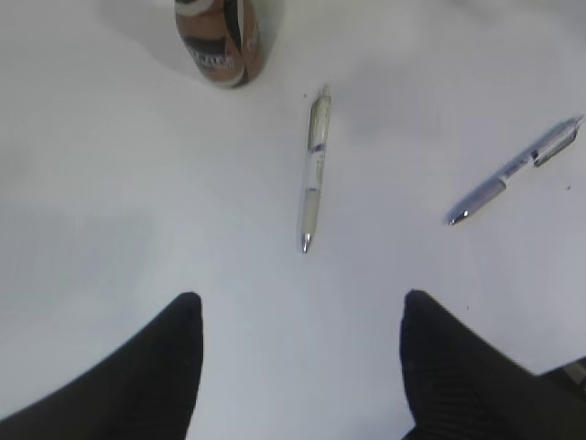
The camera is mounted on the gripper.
Question: In gripper coordinates, how is the pen at (320, 109) offset from the fingertips, in cm? Round it.
Answer: right by 2, then up by 1, then forward by 28

Question: how far sideways is the coffee bottle from the tool tip
Report lengths in cm. Round it.
Answer: left by 5

Question: What distance is the coffee bottle from the camera at, in cm? Round it. Leave out the unit.
Answer: 30

